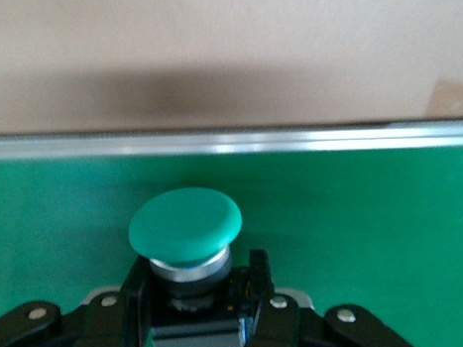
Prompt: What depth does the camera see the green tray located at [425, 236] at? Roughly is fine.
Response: I'd say 17 cm.

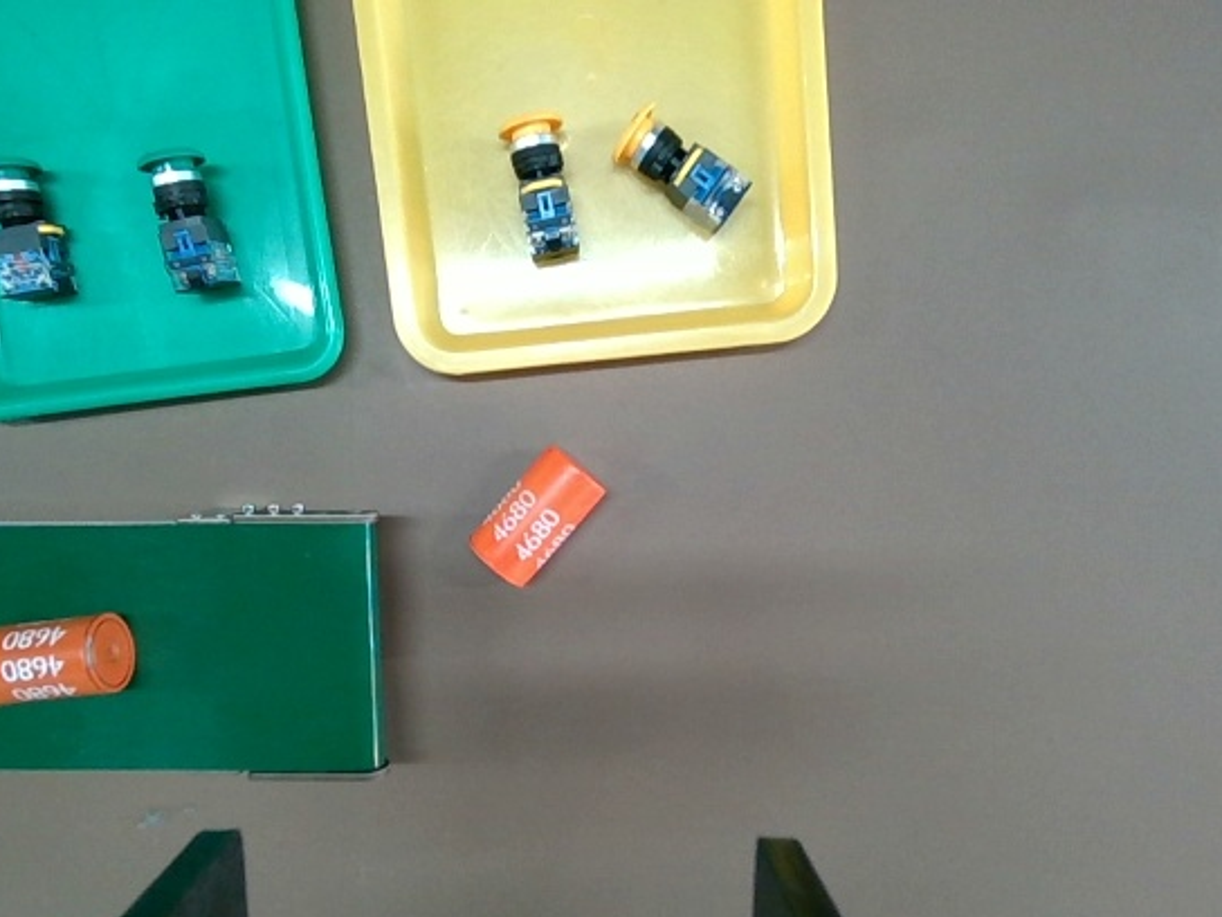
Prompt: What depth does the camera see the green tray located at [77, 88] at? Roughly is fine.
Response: I'd say 53 cm.

